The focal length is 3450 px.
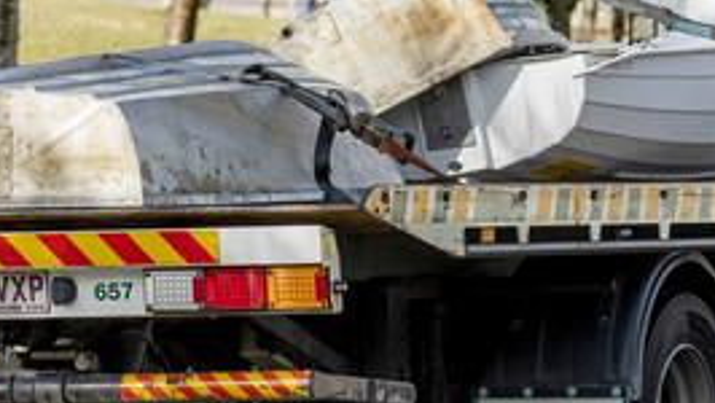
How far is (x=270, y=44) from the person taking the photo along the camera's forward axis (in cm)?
1290

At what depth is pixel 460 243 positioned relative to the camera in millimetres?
11254

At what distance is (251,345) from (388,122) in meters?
1.36

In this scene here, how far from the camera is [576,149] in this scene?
1256 cm

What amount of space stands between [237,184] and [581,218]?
1249 mm

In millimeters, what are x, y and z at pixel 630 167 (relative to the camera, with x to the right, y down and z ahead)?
(1017, -125, 12836)

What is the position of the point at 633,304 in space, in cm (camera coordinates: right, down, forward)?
(99, 37, 1242)

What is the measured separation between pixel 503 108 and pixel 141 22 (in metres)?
43.9

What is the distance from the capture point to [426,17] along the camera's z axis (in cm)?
1257

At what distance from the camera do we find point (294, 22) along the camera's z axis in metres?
12.9

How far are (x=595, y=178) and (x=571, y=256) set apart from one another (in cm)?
54

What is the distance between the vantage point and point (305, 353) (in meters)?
11.6

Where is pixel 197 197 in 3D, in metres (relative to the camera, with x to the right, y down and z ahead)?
(-0.52, -0.01, 11.28)

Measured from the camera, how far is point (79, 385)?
37.3ft

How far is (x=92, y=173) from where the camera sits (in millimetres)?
11156

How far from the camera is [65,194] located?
36.7 ft

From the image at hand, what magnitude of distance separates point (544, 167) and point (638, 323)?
0.69 meters

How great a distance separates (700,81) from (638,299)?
116 cm
